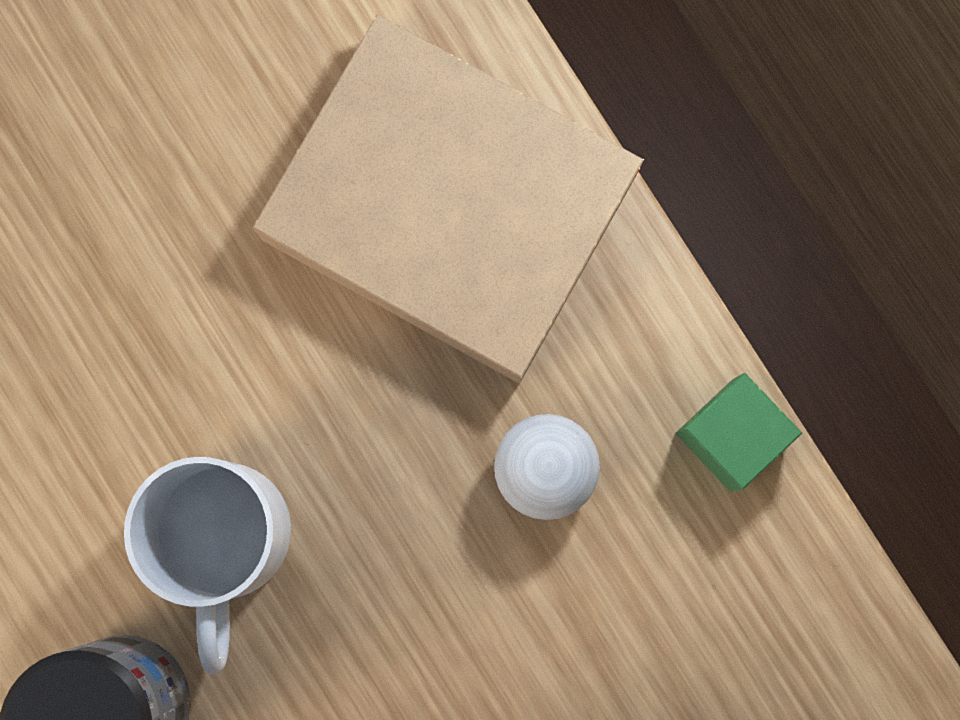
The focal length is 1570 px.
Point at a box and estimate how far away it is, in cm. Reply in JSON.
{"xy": [447, 198], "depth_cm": 84.9}
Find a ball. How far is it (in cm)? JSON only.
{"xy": [547, 466], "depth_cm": 81.7}
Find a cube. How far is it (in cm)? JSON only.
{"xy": [738, 433], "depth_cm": 83.2}
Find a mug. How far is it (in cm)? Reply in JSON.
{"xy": [207, 541], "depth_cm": 86.5}
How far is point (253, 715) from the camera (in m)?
0.860
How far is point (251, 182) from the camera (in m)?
0.890
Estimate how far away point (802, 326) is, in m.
1.594
